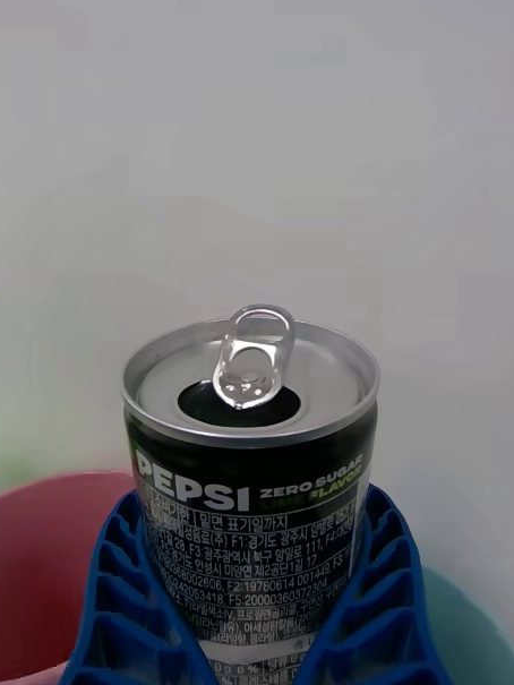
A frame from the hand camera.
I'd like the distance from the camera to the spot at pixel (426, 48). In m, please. 0.237 metres
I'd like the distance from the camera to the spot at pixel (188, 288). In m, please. 0.303 metres
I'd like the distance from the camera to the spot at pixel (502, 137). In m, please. 0.236 metres
